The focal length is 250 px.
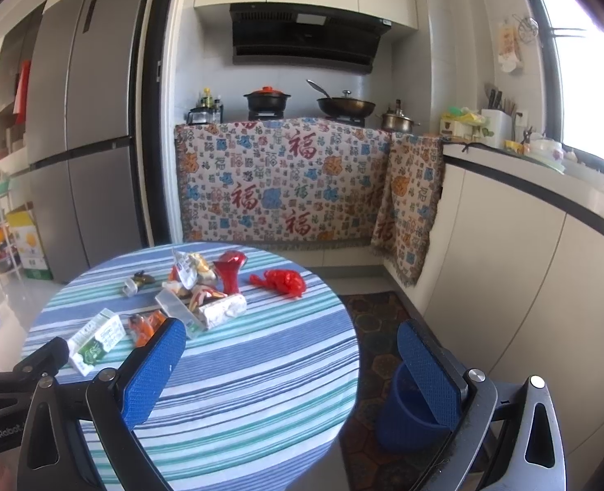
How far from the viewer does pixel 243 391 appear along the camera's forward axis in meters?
0.298

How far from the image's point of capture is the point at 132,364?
6.8 cm

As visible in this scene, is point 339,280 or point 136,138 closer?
point 136,138

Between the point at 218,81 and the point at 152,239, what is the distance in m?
1.117

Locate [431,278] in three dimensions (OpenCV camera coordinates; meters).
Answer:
(0.529, 0.134, 0.929)

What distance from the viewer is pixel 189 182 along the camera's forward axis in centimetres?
105.2

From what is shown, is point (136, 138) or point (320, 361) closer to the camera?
point (320, 361)

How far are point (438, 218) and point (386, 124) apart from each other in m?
0.569

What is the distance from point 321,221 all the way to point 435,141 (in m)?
0.645

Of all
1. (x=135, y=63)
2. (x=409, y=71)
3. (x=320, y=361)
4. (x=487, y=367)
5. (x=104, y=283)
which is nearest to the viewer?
(x=320, y=361)

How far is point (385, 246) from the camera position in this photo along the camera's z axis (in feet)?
3.963

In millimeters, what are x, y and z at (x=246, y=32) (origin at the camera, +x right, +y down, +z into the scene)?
(-309, -1278, 1083)

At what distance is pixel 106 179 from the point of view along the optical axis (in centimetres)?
92.4

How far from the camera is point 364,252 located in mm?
1335

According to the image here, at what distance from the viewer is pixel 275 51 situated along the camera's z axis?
124.5 cm

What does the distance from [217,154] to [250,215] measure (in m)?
0.319

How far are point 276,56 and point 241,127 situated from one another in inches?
30.51

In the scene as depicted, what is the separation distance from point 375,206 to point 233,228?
2.298ft

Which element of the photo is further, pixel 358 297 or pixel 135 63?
pixel 358 297

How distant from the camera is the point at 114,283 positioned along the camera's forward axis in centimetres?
47.7

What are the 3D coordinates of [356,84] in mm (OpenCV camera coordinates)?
(392, -1119, 1480)

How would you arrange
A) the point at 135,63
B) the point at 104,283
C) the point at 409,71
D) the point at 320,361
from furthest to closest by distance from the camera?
the point at 409,71 → the point at 135,63 → the point at 104,283 → the point at 320,361

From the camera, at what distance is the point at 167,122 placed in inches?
34.56
